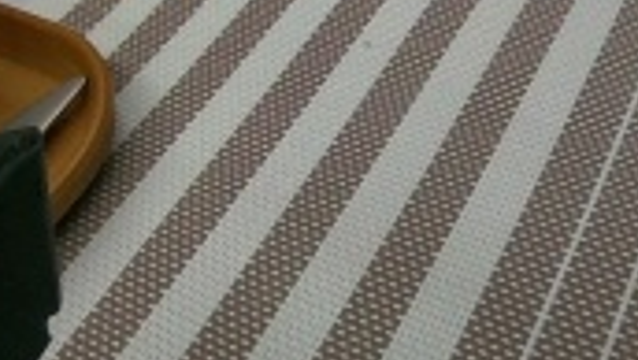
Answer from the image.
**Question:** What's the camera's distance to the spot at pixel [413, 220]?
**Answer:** I'd say 0.167 meters.

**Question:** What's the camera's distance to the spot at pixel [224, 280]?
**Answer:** I'd say 0.166 meters.

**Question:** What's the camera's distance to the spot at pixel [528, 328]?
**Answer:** I'd say 0.149 meters.

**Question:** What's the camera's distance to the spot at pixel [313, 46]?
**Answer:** I'd say 0.201 meters.

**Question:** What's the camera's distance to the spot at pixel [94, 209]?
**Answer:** I'd say 0.181 meters.

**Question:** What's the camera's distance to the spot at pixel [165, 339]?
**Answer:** I'd say 0.159 meters.

